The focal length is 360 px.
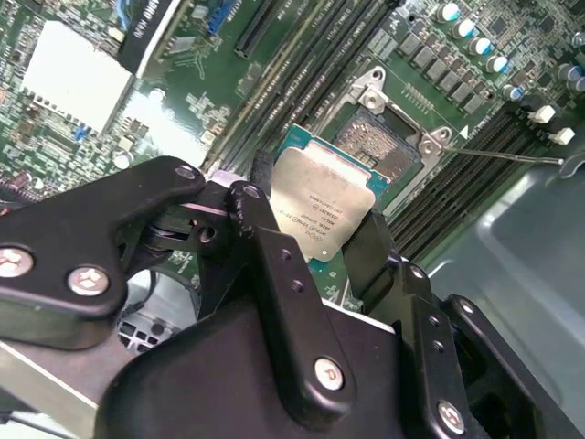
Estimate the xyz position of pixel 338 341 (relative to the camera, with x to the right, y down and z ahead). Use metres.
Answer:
(0.009, 0.024, 0.069)

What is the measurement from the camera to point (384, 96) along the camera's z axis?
0.676ft

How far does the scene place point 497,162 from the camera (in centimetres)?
22.9

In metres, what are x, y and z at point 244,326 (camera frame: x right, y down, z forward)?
(-0.009, 0.021, 0.071)

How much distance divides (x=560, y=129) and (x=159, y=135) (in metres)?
0.235

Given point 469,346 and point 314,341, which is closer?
point 314,341

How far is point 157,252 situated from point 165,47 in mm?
82

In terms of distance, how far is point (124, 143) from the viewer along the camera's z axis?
0.213 m

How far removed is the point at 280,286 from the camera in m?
0.075

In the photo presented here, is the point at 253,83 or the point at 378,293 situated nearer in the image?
the point at 378,293

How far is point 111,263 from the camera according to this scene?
0.214ft

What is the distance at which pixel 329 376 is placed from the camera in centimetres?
6.1

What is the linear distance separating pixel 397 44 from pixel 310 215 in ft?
0.390

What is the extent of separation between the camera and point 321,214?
0.146m

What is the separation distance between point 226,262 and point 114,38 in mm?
160

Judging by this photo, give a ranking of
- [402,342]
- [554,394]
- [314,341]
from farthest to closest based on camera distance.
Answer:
[554,394], [402,342], [314,341]

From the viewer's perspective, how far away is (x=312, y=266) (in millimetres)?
160

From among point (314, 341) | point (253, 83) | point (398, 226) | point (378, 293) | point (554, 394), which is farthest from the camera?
point (398, 226)

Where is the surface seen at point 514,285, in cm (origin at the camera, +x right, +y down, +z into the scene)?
(12.6, 3.9, 20.3)

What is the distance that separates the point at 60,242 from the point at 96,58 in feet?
0.540

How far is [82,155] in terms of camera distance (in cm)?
21.9

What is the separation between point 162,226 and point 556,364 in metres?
0.181

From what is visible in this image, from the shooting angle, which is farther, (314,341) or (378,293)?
(378,293)
